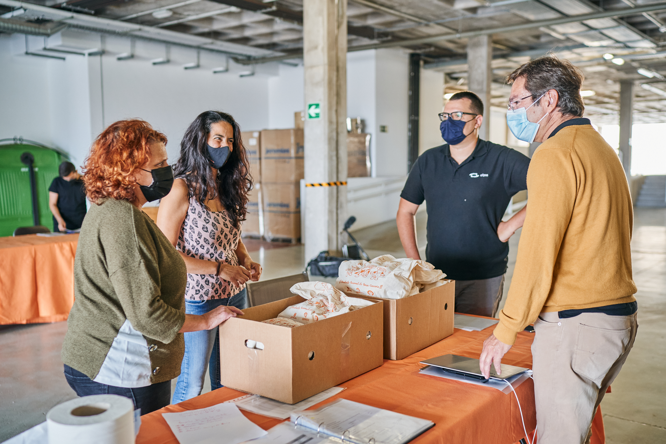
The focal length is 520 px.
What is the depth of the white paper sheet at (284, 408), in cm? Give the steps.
Edge pixels: (226, 401), (339, 392)
True span ≈ 29.1 cm
Span in pixels = √((339 − 226)² + (401 − 392)²) = 113 px
Distance from the camera = focal length × true span / span in pixels = 520 × 29.1 / 113 = 133.9 cm
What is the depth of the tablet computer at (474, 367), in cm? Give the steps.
Edge pixels: (420, 361), (527, 368)
True span ≈ 31.7 cm
Span in pixels = √((527 − 420)² + (368 − 361)²) = 107 px
Distance from the camera = focal length × true span / span in pixels = 520 × 31.7 / 107 = 154.1 cm
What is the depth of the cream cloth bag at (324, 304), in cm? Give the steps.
Edge pixels: (262, 321), (364, 299)
True span ≈ 32.2 cm
Span in pixels = √((364 − 262)² + (321 − 299)²) = 104 px
Distance from the camera = focal length × true span / span in pixels = 520 × 32.2 / 104 = 161.0 cm
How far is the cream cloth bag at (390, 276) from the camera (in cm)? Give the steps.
Edge pixels: (341, 262), (441, 278)
True span ≈ 34.0 cm
Span in pixels = √((441 − 341)² + (278 − 262)²) = 101 px
Distance from the camera = focal length × true span / span in pixels = 520 × 34.0 / 101 = 175.0 cm
